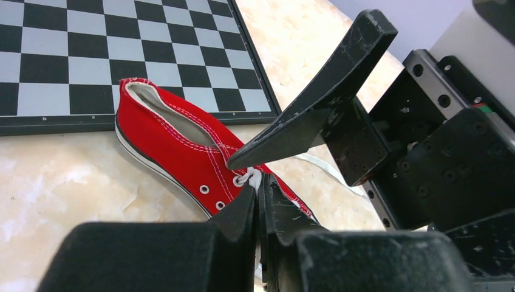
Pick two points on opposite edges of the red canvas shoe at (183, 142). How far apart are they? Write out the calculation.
Physical size ≈ 6.7 cm
Edge pixels: (159, 173), (207, 113)
Apparent size = √((207 − 159)² + (173 − 113)²) = 77 px
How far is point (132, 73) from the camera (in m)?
0.280
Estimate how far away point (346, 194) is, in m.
0.349
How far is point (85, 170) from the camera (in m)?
0.234
